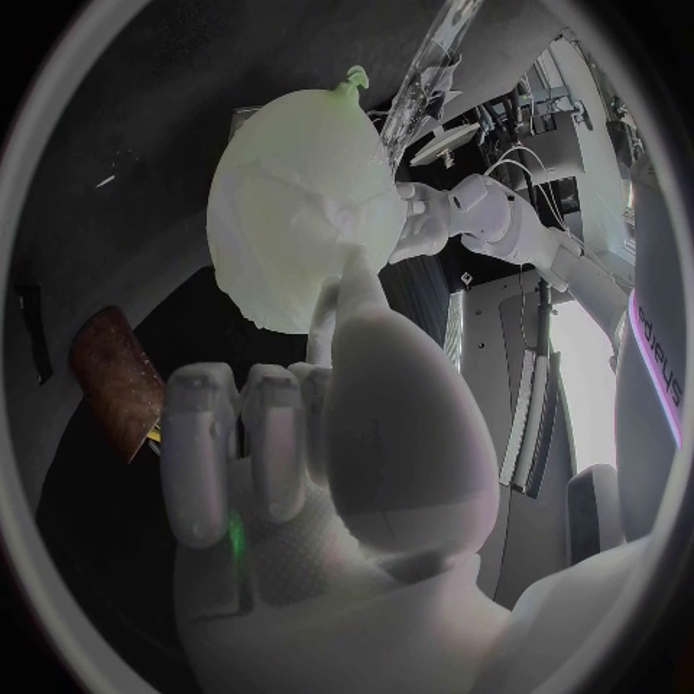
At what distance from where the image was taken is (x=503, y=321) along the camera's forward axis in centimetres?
158.7

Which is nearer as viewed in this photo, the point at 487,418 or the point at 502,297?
the point at 487,418

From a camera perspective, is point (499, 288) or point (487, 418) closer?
point (487, 418)

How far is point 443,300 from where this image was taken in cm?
217.0

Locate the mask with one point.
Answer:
[311, 203]

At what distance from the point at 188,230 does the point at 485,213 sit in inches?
16.17

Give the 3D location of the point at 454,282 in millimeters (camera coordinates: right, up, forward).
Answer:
(1536, 692, 2329)

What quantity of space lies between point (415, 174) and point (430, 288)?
1.17 meters

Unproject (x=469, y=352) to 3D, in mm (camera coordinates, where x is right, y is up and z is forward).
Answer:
(1290, -47, 1721)

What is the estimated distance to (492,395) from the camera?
1326mm

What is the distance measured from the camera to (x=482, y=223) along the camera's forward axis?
9.41 inches

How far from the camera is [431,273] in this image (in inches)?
79.82

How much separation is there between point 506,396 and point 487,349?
47.9 centimetres

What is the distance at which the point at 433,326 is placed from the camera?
182.2 cm

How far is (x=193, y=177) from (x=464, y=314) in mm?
2499

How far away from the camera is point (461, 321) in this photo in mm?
1996

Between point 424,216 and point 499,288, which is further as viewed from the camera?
point 499,288

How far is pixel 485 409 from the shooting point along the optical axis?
131.2cm
